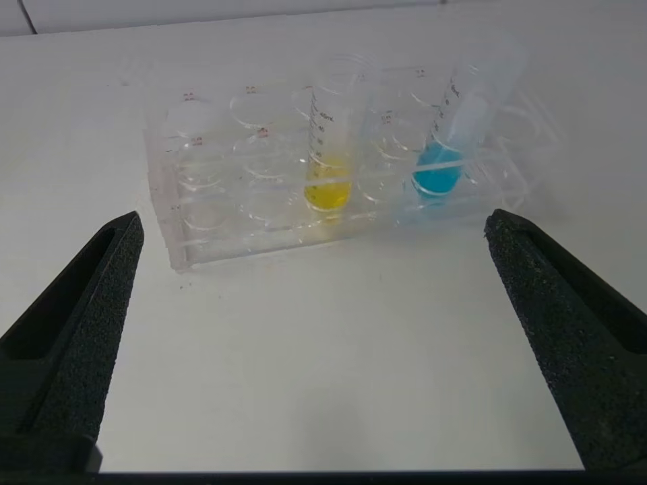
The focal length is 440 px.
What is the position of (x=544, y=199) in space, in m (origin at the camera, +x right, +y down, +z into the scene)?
(0.168, -0.033, 0.348)

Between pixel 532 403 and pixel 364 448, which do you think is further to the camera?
pixel 532 403

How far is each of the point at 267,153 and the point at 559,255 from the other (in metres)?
0.253

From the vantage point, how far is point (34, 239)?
0.869 ft

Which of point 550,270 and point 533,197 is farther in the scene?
point 533,197

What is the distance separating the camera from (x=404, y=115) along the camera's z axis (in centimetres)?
36.8

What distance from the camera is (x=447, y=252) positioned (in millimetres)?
310

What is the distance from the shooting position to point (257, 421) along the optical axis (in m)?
0.234

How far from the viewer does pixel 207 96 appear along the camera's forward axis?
351 millimetres

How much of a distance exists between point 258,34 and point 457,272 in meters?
0.281

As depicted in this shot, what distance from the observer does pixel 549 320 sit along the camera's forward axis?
9.5cm

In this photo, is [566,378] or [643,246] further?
[643,246]

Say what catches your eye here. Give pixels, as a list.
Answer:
- clear rack (205, 202)

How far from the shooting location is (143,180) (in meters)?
0.302

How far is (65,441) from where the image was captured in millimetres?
56

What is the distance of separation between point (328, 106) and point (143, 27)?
10.99 inches

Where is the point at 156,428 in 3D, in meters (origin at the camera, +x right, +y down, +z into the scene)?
(-0.089, 0.099, 0.224)
